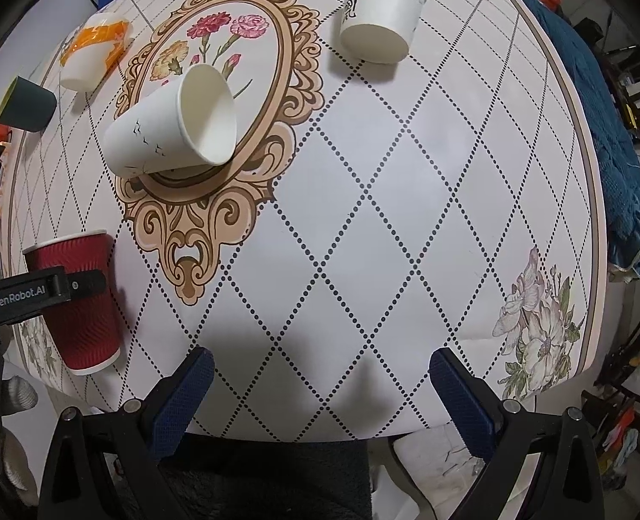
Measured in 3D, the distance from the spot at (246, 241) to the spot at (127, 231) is 11.8 centimeters.
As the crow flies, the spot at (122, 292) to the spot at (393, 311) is 23.6 centimeters.
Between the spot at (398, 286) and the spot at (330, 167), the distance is 9.9 centimeters.
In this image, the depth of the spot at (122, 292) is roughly 19.0 centimeters.
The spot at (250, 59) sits 17.8 centimeters from the camera.
